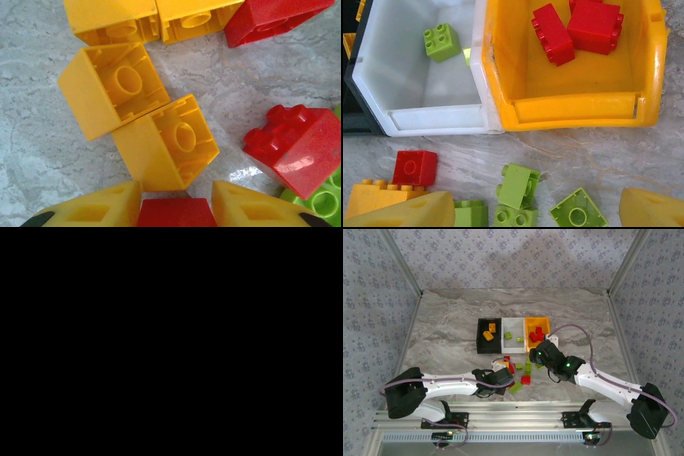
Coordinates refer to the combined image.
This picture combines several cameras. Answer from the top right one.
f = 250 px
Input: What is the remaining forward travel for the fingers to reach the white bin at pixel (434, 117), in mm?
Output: Ignoring sideways offset, the white bin at pixel (434, 117) is ahead of the fingertips along the tool axis by 127 mm.
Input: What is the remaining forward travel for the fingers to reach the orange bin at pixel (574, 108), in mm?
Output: Ignoring sideways offset, the orange bin at pixel (574, 108) is ahead of the fingertips along the tool axis by 101 mm.
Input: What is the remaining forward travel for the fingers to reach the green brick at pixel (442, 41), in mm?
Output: Ignoring sideways offset, the green brick at pixel (442, 41) is ahead of the fingertips along the tool axis by 202 mm.
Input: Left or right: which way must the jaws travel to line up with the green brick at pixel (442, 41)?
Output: The lateral correction needed for the green brick at pixel (442, 41) is to the left.
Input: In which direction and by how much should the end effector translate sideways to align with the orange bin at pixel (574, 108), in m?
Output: The left/right gap between the gripper fingers and the orange bin at pixel (574, 108) measures 0.030 m right.
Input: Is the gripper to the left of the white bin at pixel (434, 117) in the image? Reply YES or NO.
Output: NO.
